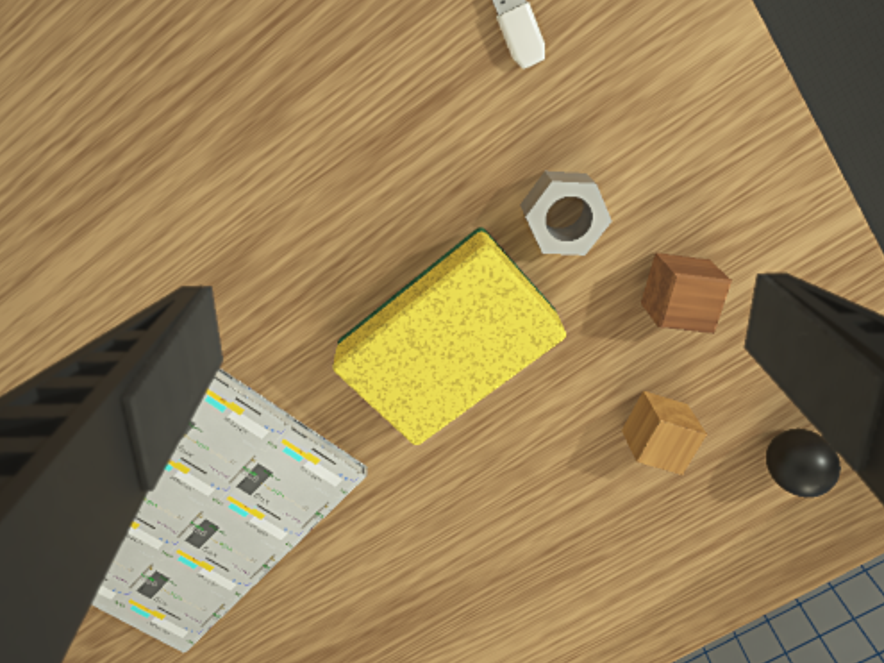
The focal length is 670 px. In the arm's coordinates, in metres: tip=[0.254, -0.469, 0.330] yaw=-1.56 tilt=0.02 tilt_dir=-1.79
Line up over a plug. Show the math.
Plug: pixel (518, 27)
Where the gripper would land: (438, 105)
Gap right in the picture ≈ 0.038 m
Gap up in the picture ≈ 0.037 m
Picture right, in the arm's axes = (cos(yaw), sin(yaw)) = (cos(-1.56), sin(-1.56)) = (0.011, -1.000)
Picture up, in the arm's axes = (-sin(yaw), cos(yaw)) = (1.000, 0.011)
Move = gap right × picture right + gap up × picture up = 0.038 × (0.011, -1.000) + 0.037 × (1.000, 0.011) = (0.037, -0.038) m
Goal = tip + move = (0.254, -0.469) + (0.037, -0.038) = (0.291, -0.507) m
Distance to move = √(0.037² + (-0.038)²) = 0.053 m
Already lined up (within 0.02 m)? 0.053 ≥ 0.02, so no
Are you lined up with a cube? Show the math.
Cube: pixel (684, 293)
Where the gripper would land: (438, 105)
Gap right in the picture ≈ 0.125 m
Gap up in the picture ≈ -0.093 m
Picture right, in the arm's axes = (cos(yaw), sin(yaw)) = (cos(-1.56), sin(-1.56)) = (0.011, -1.000)
Picture up, in the arm's axes = (-sin(yaw), cos(yaw)) = (1.000, 0.011)
Move = gap right × picture right + gap up × picture up = 0.125 × (0.011, -1.000) + (-0.093) × (1.000, 0.011) = (-0.092, -0.126) m
Goal = tip + move = (0.254, -0.469) + (-0.092, -0.126) = (0.162, -0.595) m
Distance to move = √((-0.092)² + (-0.126)²) = 0.156 m
Lined up (within 0.02 m)? 0.156 ≥ 0.02, so no
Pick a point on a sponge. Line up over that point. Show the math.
Sponge: pixel (449, 338)
Where the gripper would land: (438, 105)
Gap right in the picture ≈ 0.003 m
Gap up in the picture ≈ -0.116 m
Picture right, in the arm's axes = (cos(yaw), sin(yaw)) = (cos(-1.56), sin(-1.56)) = (0.011, -1.000)
Picture up, in the arm's axes = (-sin(yaw), cos(yaw)) = (1.000, 0.011)
Move = gap right × picture right + gap up × picture up = 0.003 × (0.011, -1.000) + (-0.116) × (1.000, 0.011) = (-0.116, -0.004) m
Goal = tip + move = (0.254, -0.469) + (-0.116, -0.004) = (0.138, -0.473) m
Distance to move = √((-0.116)² + (-0.004)²) = 0.116 m
Already lined up (within 0.02 m)? 0.116 ≥ 0.02, so no
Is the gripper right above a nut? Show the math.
Nut: pixel (581, 227)
Where the gripper would land: (438, 105)
Gap right in the picture ≈ 0.074 m
Gap up in the picture ≈ -0.063 m
Picture right, in the arm's axes = (cos(yaw), sin(yaw)) = (cos(-1.56), sin(-1.56)) = (0.011, -1.000)
Picture up, in the arm's axes = (-sin(yaw), cos(yaw)) = (1.000, 0.011)
Move = gap right × picture right + gap up × picture up = 0.074 × (0.011, -1.000) + (-0.063) × (1.000, 0.011) = (-0.062, -0.075) m
Goal = tip + move = (0.254, -0.469) + (-0.062, -0.075) = (0.192, -0.544) m
Distance to move = √((-0.062)² + (-0.075)²) = 0.097 m
Lined up (within 0.02 m)? 0.097 ≥ 0.02, so no
